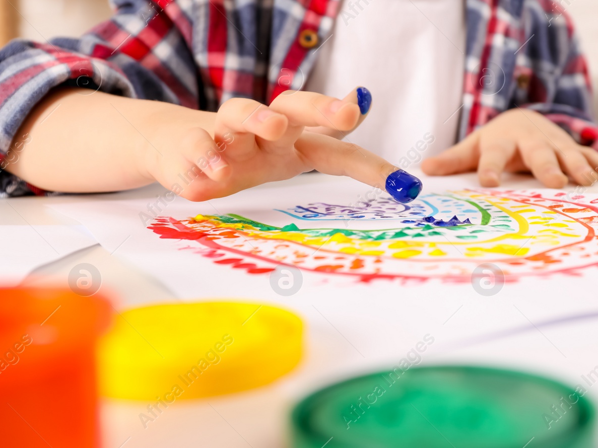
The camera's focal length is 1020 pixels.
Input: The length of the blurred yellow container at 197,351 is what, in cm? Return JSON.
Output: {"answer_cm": 5.0}
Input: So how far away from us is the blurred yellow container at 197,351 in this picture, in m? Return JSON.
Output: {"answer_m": 0.251}
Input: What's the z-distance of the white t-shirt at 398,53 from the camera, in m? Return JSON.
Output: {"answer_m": 0.642}
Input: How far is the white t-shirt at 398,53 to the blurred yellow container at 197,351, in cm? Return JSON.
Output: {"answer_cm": 41.3}
